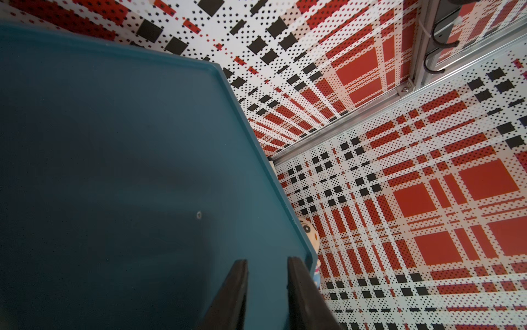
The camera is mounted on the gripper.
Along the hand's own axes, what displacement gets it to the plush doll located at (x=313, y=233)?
right: 130 millimetres, down: 284 millimetres, forward: 292 millimetres

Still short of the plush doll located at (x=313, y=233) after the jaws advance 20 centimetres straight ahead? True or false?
true

